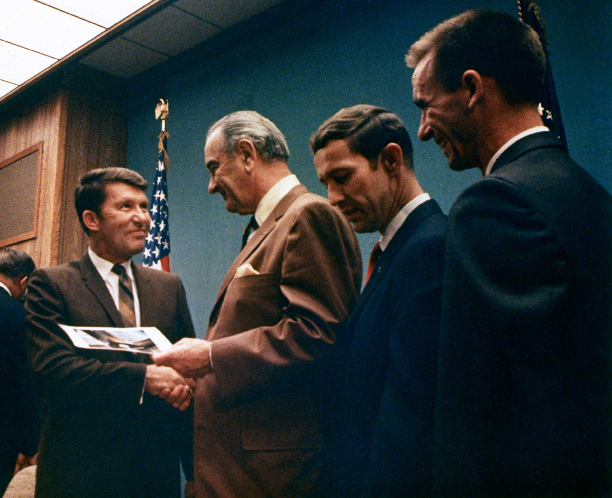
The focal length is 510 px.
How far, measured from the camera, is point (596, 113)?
2.22 m

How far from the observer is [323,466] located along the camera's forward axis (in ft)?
4.03

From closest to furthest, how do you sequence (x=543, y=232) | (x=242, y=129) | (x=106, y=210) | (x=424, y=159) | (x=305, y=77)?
(x=543, y=232), (x=242, y=129), (x=106, y=210), (x=424, y=159), (x=305, y=77)

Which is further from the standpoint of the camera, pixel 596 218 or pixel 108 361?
pixel 108 361

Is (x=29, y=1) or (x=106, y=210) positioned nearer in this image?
(x=106, y=210)

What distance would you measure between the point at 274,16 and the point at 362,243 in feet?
6.21

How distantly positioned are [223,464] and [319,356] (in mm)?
369

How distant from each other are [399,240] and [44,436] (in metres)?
1.47

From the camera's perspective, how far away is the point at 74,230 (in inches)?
180

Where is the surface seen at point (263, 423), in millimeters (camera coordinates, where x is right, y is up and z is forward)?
(-104, -427, 1260)

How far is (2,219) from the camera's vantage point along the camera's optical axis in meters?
5.19

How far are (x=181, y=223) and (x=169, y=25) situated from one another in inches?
60.6

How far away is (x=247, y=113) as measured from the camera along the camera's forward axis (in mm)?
1710

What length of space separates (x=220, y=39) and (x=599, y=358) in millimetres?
4015

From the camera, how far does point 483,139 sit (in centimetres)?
93

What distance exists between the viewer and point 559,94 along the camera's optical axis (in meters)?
2.37

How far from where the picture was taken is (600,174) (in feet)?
7.11

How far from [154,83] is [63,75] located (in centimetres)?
82

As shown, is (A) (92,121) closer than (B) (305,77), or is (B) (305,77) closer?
(B) (305,77)

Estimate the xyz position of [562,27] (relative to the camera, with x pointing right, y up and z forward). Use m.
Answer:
(1.19, 1.02, 2.38)

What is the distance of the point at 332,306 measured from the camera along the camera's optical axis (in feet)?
4.14

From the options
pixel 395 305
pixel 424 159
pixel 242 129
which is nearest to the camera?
pixel 395 305

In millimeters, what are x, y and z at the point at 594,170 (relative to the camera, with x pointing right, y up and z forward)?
(1225, 334, 2188)
